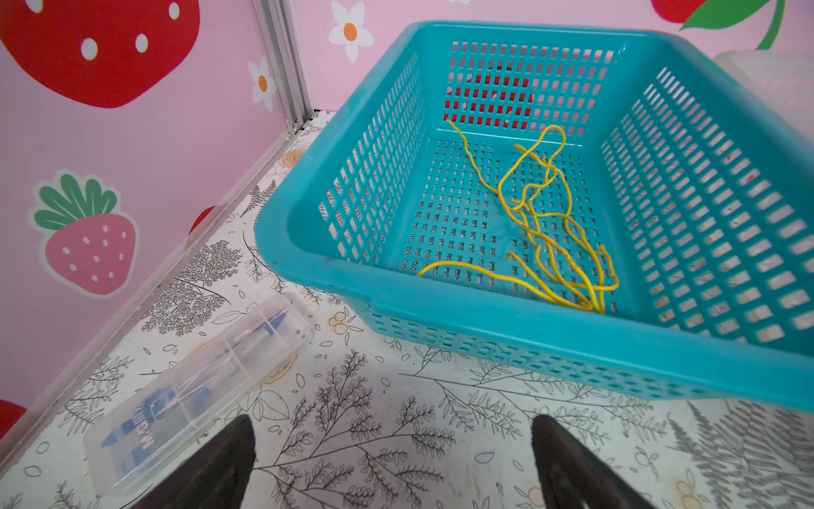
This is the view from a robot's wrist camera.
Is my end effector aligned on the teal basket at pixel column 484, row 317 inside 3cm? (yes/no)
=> No.
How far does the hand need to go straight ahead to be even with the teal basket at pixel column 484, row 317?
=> 1.6cm.
